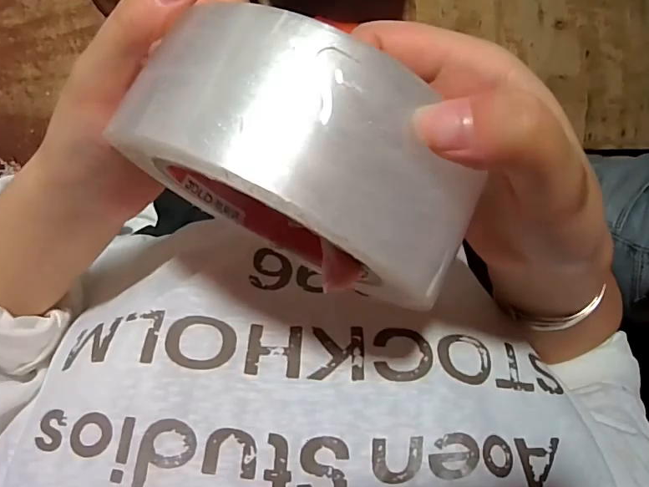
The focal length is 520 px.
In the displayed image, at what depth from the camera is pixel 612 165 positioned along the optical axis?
0.598 meters

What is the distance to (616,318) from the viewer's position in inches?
11.53

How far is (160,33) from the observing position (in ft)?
0.449

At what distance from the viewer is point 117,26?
135mm

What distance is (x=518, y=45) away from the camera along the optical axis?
23.25 inches

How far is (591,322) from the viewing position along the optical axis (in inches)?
11.20

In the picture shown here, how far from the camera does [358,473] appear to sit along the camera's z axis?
17.4 centimetres

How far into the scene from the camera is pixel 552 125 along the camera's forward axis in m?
0.110
